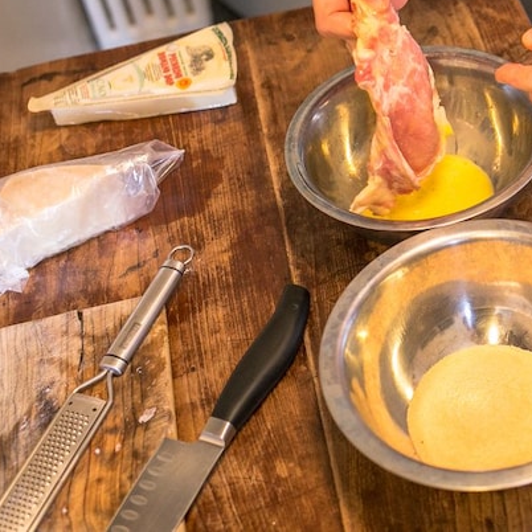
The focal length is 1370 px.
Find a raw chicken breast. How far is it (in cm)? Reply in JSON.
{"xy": [395, 107], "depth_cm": 109.0}
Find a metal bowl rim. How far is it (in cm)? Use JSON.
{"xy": [490, 475], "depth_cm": 86.2}
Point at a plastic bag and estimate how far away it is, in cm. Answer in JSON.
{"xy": [44, 215], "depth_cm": 108.5}
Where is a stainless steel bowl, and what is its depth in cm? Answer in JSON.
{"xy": [473, 312], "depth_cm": 102.5}
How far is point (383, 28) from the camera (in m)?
1.09
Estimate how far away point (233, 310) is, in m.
1.04
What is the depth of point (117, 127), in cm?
121.7
